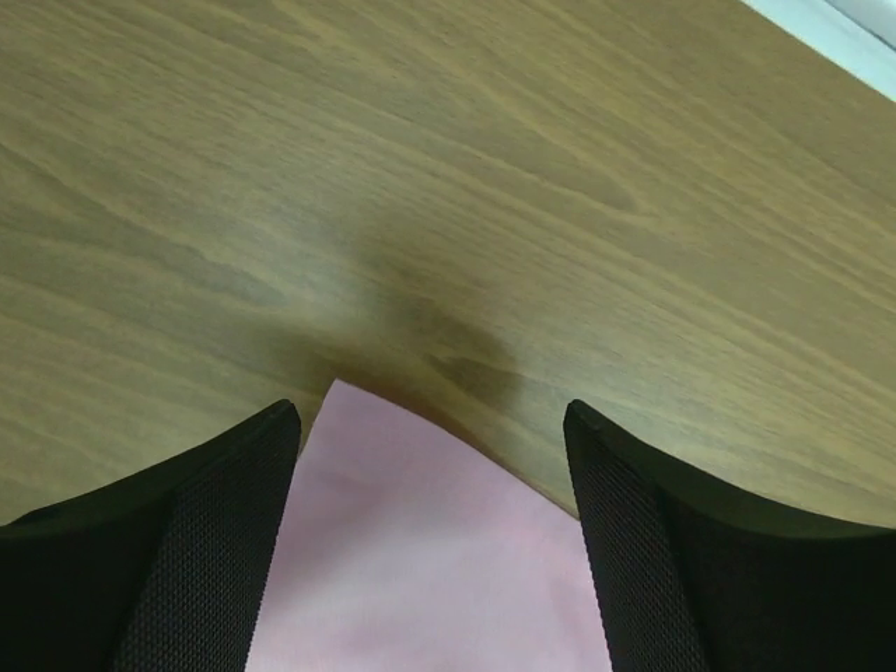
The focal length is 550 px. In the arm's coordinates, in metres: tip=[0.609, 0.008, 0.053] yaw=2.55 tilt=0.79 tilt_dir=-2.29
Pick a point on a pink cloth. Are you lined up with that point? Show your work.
Pink cloth: pixel (422, 560)
Spot straight below the gripper: (421, 393)
Error right in the image ≈ 0.000 m
Error up in the image ≈ -0.057 m
Image right, in the arm's axes = (cos(yaw), sin(yaw)) = (cos(2.55), sin(2.55)) = (-0.830, 0.558)
Image up, in the arm's axes = (-sin(yaw), cos(yaw)) = (-0.558, -0.830)
Move = error right × image right + error up × image up = 0.000 × (-0.830, 0.558) + (-0.057) × (-0.558, -0.830) = (0.032, 0.047) m
New position = tip + move = (0.609, 0.008) + (0.032, 0.047) = (0.641, 0.055) m
Length of the move = √(0.032² + 0.047²) = 0.057 m
Lined up (within 0.02 m)? 0.057 ≥ 0.02, so no
